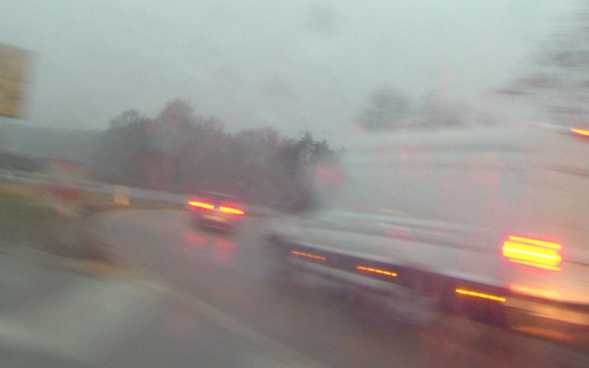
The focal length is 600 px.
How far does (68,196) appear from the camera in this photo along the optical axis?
984 cm

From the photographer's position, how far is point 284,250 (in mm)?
10570

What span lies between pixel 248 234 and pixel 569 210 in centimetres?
1731

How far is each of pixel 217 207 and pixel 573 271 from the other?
17403 millimetres

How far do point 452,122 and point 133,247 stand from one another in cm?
557

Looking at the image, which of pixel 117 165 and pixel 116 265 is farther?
pixel 117 165

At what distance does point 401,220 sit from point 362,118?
1859 millimetres

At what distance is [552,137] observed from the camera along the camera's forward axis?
6.47m

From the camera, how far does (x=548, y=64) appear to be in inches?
565

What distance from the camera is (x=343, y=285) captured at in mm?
8973

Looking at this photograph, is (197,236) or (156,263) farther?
(197,236)

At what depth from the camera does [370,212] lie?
8.99m

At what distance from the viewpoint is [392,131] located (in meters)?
8.78

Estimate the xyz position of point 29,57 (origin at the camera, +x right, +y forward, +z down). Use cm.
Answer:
(-687, 1627, -318)

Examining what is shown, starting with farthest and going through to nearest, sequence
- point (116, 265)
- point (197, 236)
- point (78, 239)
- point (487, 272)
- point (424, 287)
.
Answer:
point (197, 236)
point (78, 239)
point (116, 265)
point (424, 287)
point (487, 272)

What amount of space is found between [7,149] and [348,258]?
17.8ft

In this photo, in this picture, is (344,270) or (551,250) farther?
(344,270)

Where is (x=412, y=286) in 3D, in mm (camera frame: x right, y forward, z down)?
(1571, 7908, 1300)

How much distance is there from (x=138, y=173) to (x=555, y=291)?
670 centimetres

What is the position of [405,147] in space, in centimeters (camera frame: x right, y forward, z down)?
(160, 859, -51)

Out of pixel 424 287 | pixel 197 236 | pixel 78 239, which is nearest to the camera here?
pixel 424 287

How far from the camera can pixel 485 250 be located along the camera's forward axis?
22.8 ft

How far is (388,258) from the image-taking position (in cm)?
838
